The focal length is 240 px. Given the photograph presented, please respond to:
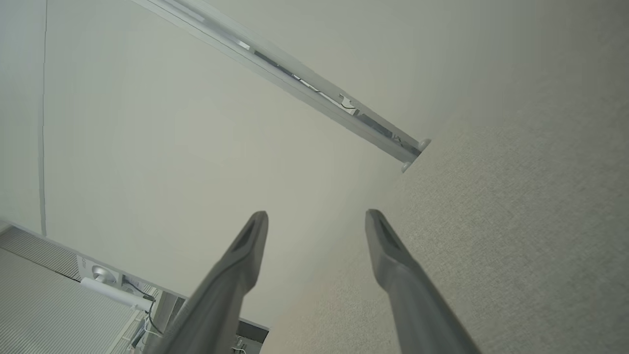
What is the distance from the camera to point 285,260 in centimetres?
93.8

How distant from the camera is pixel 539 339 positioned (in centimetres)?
14.5

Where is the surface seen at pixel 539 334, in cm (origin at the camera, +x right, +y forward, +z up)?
(14.3, 14.6, -8.7)

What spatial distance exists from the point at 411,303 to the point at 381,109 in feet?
2.184

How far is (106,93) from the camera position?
0.671m

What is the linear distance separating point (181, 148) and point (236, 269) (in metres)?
0.787

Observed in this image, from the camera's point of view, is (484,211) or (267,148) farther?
(267,148)

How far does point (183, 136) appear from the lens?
0.721 metres

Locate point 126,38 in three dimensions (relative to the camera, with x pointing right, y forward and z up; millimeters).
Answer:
(-483, 599, 407)

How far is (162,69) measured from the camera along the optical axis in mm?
632

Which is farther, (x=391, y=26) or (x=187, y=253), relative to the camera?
(x=187, y=253)

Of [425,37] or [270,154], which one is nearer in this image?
[425,37]

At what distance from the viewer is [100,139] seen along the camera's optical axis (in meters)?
0.740

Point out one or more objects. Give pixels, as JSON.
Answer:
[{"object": "ribbed panel", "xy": [44, 305]}]

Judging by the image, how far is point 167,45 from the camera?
604mm

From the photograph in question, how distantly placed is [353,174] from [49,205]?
45.44 inches

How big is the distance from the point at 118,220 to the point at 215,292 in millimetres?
1088

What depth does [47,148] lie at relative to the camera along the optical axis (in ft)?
2.518
